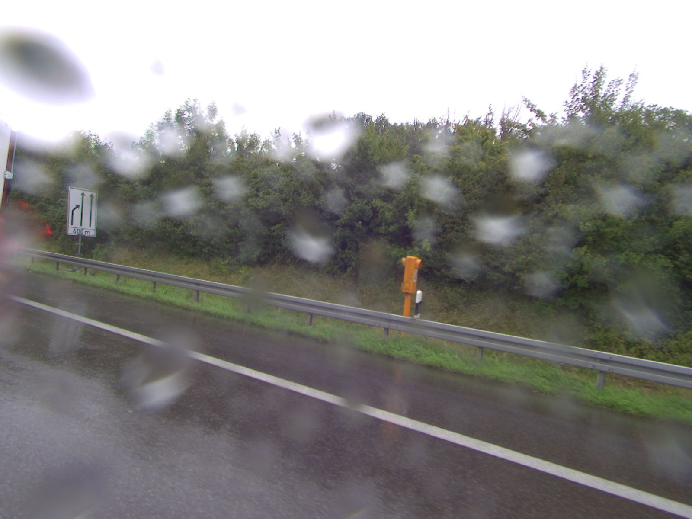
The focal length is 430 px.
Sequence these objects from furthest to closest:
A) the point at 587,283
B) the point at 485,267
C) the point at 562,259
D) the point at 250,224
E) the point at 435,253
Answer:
1. the point at 250,224
2. the point at 435,253
3. the point at 485,267
4. the point at 562,259
5. the point at 587,283

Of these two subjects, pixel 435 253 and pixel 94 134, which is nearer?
pixel 435 253

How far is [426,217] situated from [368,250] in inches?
90.8

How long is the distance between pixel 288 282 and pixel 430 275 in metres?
4.99

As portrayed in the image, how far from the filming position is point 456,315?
39.9 ft

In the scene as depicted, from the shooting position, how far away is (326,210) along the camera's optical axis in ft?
50.2

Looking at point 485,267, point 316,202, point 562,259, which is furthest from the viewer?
point 316,202

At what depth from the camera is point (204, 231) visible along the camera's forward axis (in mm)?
17442

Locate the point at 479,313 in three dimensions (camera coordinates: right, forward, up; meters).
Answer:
(3.73, 12.06, -1.47)

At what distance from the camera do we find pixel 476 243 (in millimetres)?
12068

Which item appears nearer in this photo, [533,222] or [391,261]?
[533,222]

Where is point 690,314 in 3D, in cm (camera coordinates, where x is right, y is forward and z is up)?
(794, 1013, -122)

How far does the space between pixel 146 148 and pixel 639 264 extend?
2184 centimetres

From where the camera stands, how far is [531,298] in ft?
40.0

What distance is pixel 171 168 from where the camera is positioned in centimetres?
1978

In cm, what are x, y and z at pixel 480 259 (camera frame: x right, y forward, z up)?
(375, 1211, -1)

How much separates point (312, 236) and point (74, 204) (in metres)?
11.1

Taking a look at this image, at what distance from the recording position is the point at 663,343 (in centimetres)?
984

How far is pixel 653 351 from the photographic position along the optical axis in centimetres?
960

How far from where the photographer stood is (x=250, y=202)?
1622 cm

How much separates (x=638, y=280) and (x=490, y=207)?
3.99m

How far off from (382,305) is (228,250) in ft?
26.1

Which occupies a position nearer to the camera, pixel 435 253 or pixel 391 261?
pixel 435 253
